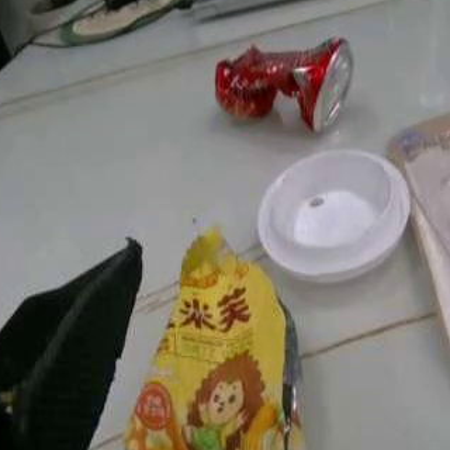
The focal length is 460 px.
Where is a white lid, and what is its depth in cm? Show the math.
Position in the image: (336, 210)
Edge pixels: (281, 267), (387, 161)
Size in pixels = √((387 - 281)² + (267 - 161)²) = 150 px
Real size ≈ 9.2 cm
Distance from the camera = focal length · real size / size in pixels = 460 · 9.2 / 150 = 28.2 cm
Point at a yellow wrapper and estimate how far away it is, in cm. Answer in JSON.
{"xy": [207, 423], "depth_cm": 20.3}
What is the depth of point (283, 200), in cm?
30.8
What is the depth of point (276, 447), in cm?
18.8
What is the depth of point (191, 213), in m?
0.341
